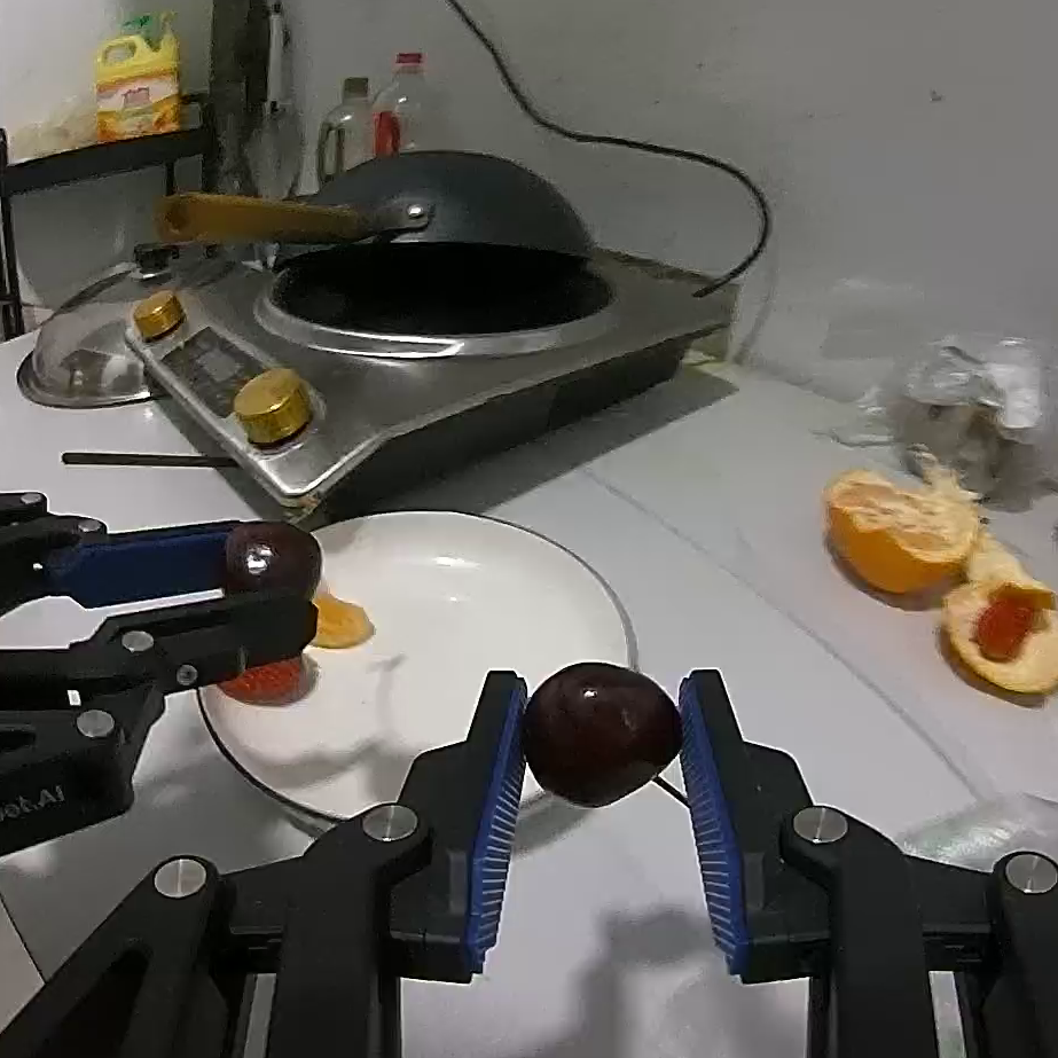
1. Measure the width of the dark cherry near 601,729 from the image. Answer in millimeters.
Approx. 26 mm.
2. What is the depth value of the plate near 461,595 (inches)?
Approx. 13.3 in.
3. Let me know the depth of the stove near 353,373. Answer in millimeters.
Approx. 383 mm.
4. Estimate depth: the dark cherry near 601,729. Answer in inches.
Approx. 4.3 in.
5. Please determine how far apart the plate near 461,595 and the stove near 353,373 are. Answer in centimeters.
Approx. 14.8 cm.
